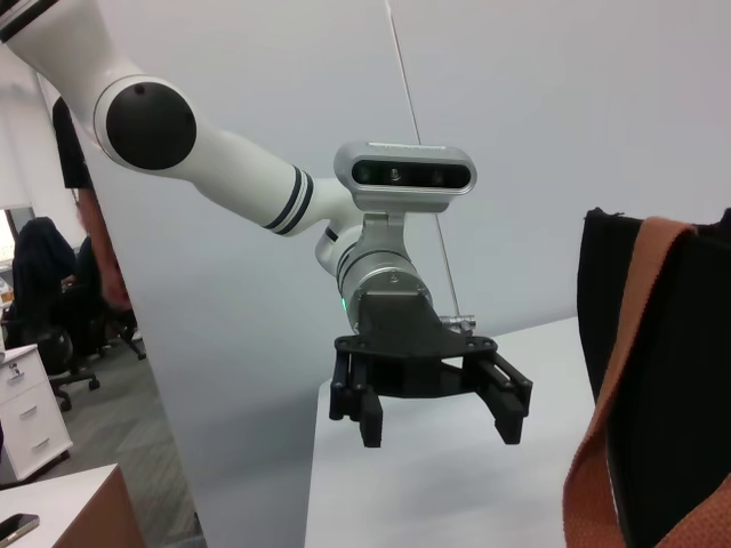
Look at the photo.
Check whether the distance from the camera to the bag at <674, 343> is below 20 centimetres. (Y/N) N.
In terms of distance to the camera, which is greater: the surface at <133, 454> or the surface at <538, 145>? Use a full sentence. Of the surface at <133, 454> and the surface at <538, 145>, the more distant from the viewpoint is the surface at <133, 454>.
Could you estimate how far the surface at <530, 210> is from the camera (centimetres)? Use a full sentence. The camera's distance to the surface at <530, 210> comes out to 86.5 centimetres.
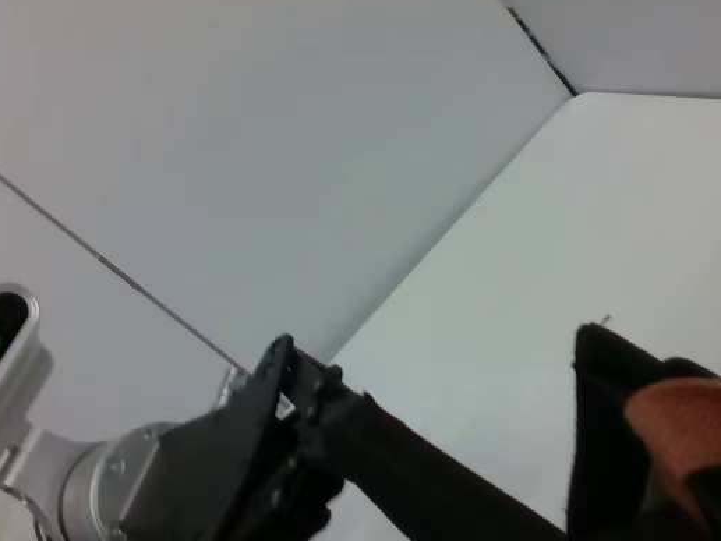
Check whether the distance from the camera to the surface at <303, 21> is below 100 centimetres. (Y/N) Y.
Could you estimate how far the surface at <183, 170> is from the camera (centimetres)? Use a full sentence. The camera's distance to the surface at <183, 170> comes out to 71.3 centimetres.
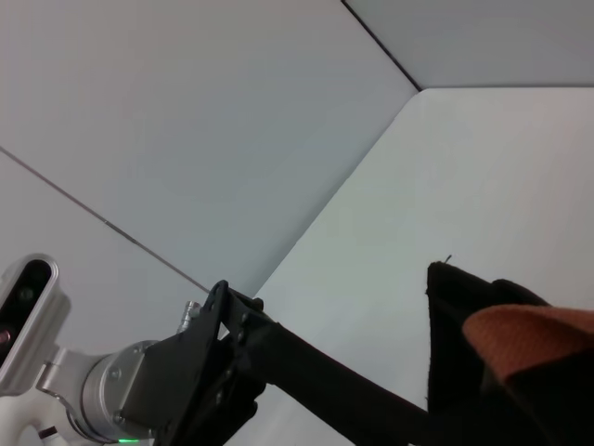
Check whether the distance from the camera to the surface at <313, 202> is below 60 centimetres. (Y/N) N.
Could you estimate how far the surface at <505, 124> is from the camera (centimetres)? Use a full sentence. The camera's distance to the surface at <505, 124> comes out to 59.0 centimetres.
